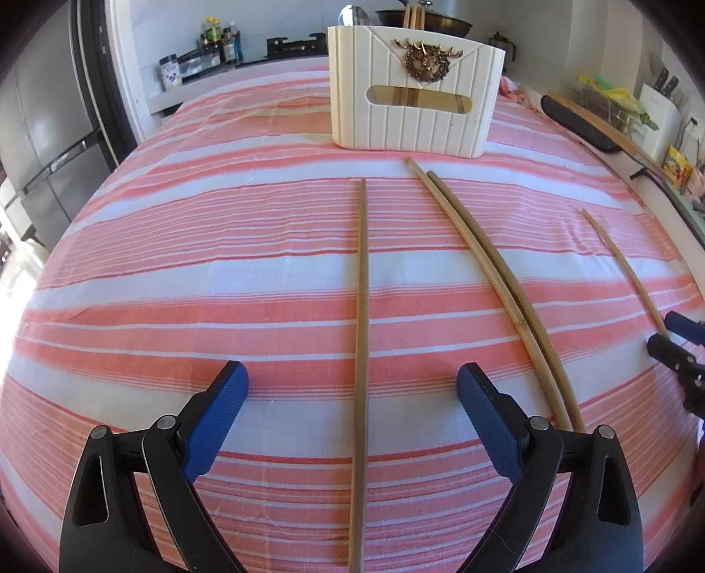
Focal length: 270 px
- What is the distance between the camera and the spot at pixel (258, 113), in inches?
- approx. 12.4 inches
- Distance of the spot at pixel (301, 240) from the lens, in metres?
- approx. 0.159 metres
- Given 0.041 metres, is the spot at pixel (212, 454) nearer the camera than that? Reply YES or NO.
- NO
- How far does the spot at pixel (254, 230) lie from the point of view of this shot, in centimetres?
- approx. 16.6 centimetres
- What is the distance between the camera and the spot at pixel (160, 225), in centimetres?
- approx. 17.6 centimetres
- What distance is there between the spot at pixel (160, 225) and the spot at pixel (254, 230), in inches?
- approx. 3.6 inches
